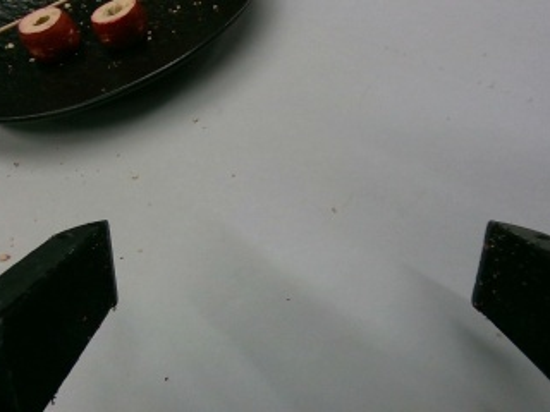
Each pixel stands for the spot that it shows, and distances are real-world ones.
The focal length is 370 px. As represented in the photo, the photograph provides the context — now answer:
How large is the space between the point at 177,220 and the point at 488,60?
0.152m

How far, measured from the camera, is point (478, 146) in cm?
14.3

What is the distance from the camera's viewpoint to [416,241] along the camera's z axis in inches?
4.92

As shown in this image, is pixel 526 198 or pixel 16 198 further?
pixel 16 198

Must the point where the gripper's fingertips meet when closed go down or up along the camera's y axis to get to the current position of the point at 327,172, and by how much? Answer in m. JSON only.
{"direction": "up", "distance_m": 0.020}

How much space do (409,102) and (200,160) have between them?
9.3 cm

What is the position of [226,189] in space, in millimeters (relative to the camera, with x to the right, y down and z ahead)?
(-20, -7, 150)

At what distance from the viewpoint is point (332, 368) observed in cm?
10.7

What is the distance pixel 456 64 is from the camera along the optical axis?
170 mm

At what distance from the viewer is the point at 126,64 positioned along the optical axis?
0.191 metres

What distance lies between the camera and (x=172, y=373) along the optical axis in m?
0.112

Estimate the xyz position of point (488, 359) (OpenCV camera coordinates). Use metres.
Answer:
(0.057, 0.041, 0.102)

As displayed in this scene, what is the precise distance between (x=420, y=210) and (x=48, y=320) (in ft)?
0.374

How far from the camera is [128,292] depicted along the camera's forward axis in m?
0.130

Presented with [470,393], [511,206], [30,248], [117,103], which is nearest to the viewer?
[470,393]

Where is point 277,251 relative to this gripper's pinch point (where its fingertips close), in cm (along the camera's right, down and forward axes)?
(-0.3, 0.9, 1.8)

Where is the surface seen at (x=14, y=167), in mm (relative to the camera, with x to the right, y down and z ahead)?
(-129, -19, 178)

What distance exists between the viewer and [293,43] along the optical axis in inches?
7.85

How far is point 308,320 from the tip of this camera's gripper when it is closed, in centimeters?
3.0

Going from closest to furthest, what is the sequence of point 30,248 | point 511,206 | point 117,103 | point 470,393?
1. point 470,393
2. point 511,206
3. point 30,248
4. point 117,103

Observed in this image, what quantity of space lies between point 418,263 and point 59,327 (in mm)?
101

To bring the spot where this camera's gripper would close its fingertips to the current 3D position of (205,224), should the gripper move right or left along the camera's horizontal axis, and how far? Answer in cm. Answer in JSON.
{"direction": "left", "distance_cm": 3.1}

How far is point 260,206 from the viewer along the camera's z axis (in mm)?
143

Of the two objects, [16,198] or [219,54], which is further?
[219,54]

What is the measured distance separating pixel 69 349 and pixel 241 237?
0.074 m

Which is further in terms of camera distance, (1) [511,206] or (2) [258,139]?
(2) [258,139]

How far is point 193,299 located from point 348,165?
77mm
